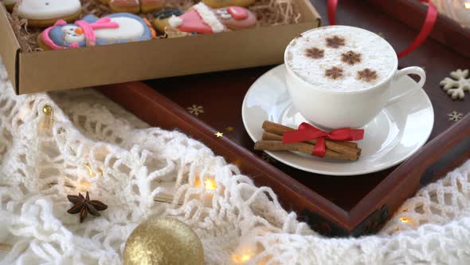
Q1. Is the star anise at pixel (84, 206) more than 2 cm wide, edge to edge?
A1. yes

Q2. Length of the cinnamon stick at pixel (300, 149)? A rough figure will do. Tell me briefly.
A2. Approximately 8 cm.

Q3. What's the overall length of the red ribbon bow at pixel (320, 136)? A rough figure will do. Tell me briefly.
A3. I'd guess 6 cm.

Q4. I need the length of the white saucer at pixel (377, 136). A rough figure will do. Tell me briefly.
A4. It comes to about 15 cm.

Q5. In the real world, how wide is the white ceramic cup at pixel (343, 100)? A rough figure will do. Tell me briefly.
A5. That'd be about 10 cm.

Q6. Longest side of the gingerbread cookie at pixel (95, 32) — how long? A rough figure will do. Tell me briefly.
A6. It comes to about 9 cm.

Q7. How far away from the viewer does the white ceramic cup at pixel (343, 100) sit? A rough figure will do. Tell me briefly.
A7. I'd say 73 cm.

